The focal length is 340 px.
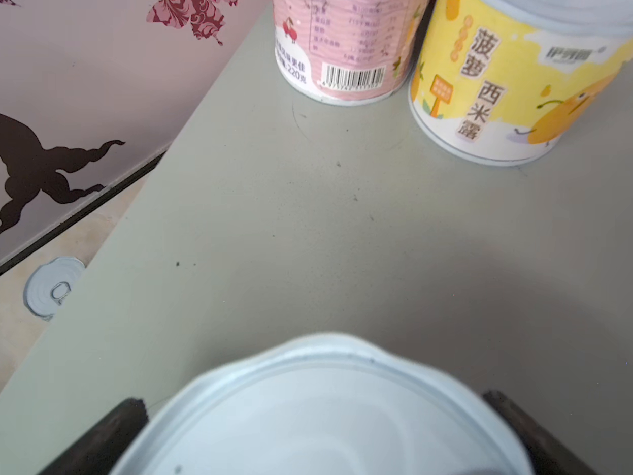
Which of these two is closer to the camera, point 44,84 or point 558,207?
point 558,207

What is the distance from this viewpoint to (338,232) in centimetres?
13.8

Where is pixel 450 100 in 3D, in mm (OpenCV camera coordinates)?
(55, -53, 139)

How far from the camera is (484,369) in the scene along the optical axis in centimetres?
11.9

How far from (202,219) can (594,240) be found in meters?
0.159

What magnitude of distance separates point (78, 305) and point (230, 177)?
0.072 meters

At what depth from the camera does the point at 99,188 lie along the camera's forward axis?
1.950 feet

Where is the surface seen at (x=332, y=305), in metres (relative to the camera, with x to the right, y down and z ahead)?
(0.006, 0.023, 0.126)

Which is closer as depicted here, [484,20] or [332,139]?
[484,20]

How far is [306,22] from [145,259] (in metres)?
0.111

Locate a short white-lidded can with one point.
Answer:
[312, 454]

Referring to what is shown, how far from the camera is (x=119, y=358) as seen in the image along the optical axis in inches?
4.60

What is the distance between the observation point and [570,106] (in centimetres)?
12.6

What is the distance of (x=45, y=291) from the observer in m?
0.414

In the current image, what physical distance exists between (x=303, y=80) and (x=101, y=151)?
1.736 ft

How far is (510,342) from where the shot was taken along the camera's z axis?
0.403 ft

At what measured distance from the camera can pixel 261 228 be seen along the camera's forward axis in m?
0.138

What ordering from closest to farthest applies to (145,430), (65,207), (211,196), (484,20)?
(145,430) → (484,20) → (211,196) → (65,207)
